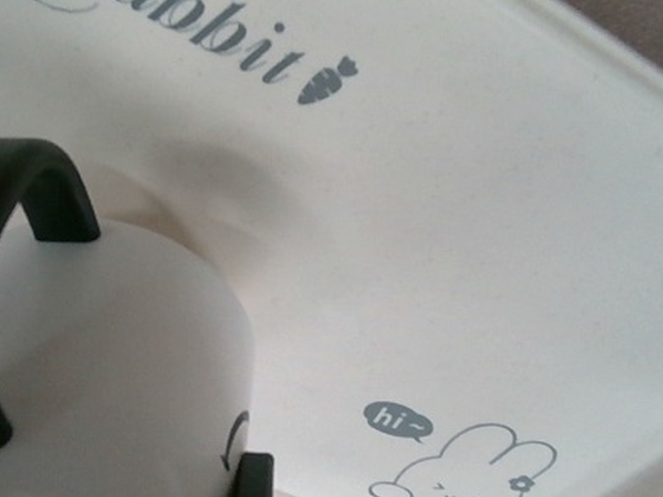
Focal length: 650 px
point (x=373, y=368) farther than point (x=301, y=59) by: 6.1 centimetres.
farthest of point (x=62, y=71) and the cup at (x=111, y=380): Point (x=62, y=71).
point (x=497, y=447) distance from lens: 24.9 centimetres.
range the cup at (x=111, y=380) to point (x=62, y=71): 8.7 centimetres.
point (x=472, y=425) depth from viewpoint: 24.2 centimetres.
point (x=126, y=375) z distance from camera: 12.4 centimetres.
